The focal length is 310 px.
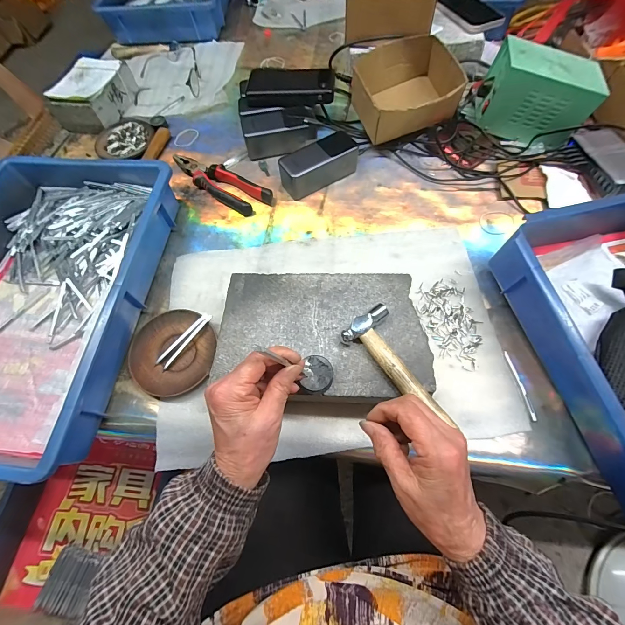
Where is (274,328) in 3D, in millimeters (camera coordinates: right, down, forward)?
(-45, 19, 370)

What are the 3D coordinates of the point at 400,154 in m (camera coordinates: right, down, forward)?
(0.157, -0.282, 0.556)

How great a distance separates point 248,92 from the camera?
1.798 ft

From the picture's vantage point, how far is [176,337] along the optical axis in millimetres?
425

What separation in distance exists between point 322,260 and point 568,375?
0.330 meters

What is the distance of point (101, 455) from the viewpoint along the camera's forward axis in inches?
24.57

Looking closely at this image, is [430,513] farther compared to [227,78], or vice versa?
[227,78]

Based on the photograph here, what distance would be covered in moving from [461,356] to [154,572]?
1.245 ft

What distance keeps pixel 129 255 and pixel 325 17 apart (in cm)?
79.1

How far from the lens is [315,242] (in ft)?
1.600

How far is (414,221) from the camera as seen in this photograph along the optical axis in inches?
19.44

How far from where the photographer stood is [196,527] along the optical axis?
232 mm

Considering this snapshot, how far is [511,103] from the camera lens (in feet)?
1.657

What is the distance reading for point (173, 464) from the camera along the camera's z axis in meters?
0.378

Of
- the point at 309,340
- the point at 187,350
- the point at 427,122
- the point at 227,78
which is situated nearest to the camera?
the point at 309,340

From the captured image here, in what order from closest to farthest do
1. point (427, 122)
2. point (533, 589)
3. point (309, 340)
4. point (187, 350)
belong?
point (533, 589) < point (309, 340) < point (187, 350) < point (427, 122)

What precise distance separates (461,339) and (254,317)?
27.0 centimetres

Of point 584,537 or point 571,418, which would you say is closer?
point 571,418

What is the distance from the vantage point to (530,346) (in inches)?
15.74

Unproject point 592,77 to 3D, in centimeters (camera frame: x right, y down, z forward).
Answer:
(42.4, -35.6, 47.2)

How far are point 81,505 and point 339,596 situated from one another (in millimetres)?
581

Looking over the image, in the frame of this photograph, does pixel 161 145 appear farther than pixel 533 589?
Yes

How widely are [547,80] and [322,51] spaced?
0.488 metres
